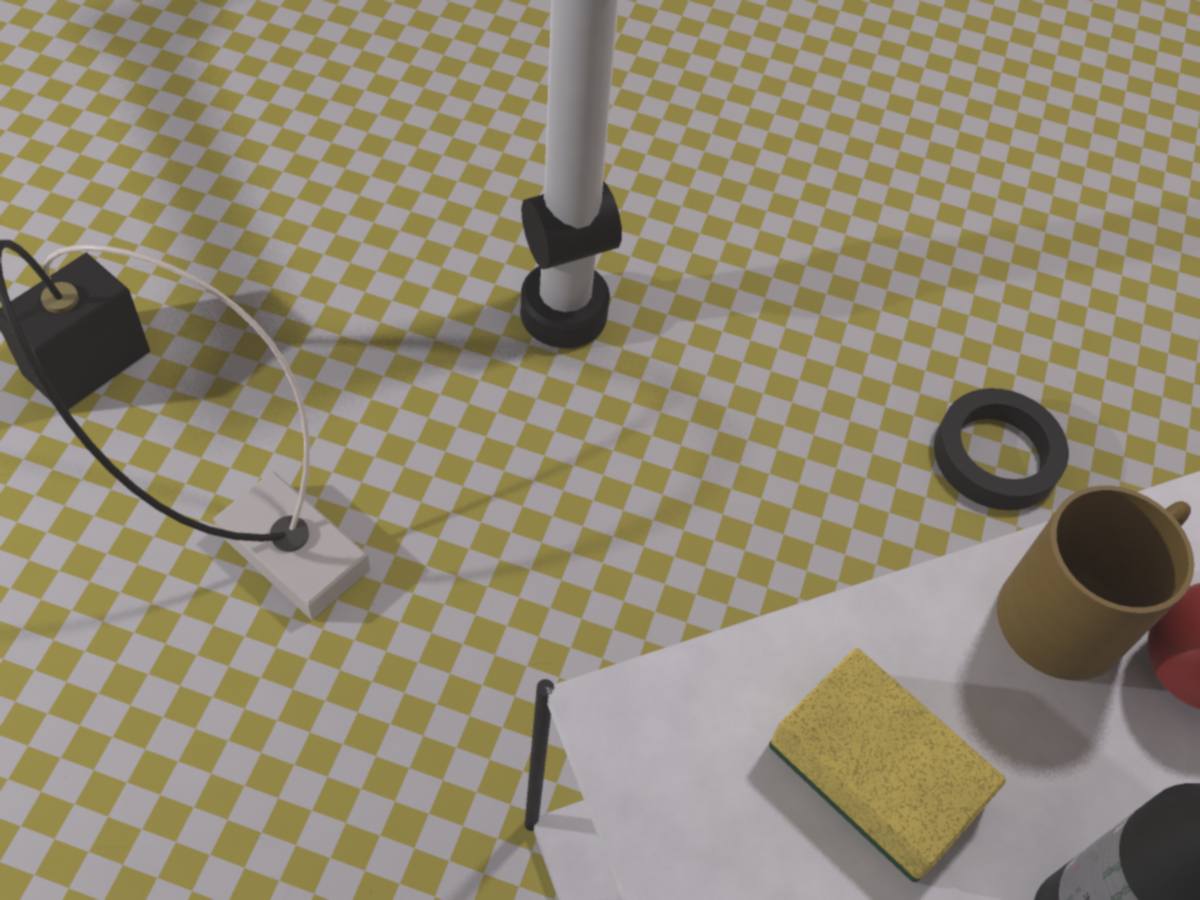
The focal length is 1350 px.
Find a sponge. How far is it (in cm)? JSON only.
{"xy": [886, 764], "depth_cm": 71.1}
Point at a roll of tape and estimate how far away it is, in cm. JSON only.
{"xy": [1018, 417], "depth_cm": 117.4}
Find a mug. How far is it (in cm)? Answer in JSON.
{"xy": [1110, 564], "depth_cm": 79.6}
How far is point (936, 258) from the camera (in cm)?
128.4
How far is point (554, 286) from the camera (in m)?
1.148
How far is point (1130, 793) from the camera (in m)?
0.746
